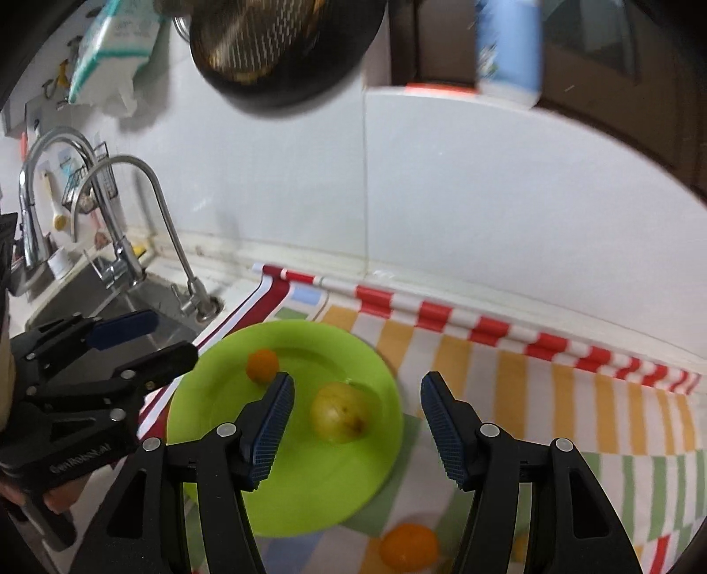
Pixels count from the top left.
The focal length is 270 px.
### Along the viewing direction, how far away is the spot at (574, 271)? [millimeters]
210 millimeters.

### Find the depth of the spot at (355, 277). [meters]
0.319 meters.

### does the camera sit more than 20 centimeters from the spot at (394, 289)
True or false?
True.

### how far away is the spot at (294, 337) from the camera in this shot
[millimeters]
286 millimeters.

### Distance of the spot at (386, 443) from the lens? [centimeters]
19.5 centimeters.

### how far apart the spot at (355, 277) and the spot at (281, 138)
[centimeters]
18.3 centimeters.

